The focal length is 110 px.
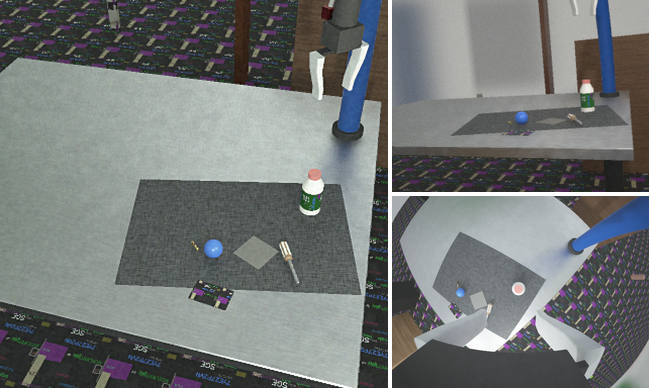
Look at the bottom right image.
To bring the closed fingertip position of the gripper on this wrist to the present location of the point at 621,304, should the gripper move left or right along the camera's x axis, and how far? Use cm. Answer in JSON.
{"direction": "right", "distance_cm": 170.3}

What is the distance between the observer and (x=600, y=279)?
1154 mm

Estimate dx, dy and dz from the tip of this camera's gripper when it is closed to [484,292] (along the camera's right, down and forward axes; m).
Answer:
(-0.160, -0.034, 0.344)

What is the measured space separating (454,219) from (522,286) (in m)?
0.585

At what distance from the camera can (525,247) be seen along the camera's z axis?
0.464 m

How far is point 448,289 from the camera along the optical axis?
0.478 meters

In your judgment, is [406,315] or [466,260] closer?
[466,260]

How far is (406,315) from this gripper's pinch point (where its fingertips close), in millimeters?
2327

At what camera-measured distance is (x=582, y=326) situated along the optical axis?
3.966 ft

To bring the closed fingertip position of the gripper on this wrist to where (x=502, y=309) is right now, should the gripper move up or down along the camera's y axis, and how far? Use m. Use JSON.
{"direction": "down", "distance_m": 0.049}

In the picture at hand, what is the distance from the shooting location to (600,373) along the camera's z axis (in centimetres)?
133.6

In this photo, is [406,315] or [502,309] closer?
[502,309]

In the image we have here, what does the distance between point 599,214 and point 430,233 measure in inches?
58.15

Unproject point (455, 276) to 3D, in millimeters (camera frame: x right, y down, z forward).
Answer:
(-339, -80, 473)

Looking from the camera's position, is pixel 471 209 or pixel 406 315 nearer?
pixel 471 209

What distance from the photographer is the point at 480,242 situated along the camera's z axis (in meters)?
0.459

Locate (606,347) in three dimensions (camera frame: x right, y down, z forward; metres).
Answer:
(1.554, 1.010, 1.263)

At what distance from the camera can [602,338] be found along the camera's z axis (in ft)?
4.069

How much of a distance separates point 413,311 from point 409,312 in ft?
0.641

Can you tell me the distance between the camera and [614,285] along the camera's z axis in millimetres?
1163

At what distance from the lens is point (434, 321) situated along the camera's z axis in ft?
3.915

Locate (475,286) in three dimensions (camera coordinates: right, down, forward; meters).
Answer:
(-0.218, -0.024, 0.479)

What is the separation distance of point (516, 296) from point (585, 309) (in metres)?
1.133

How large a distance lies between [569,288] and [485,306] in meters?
1.008

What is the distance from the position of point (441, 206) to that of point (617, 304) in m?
2.412
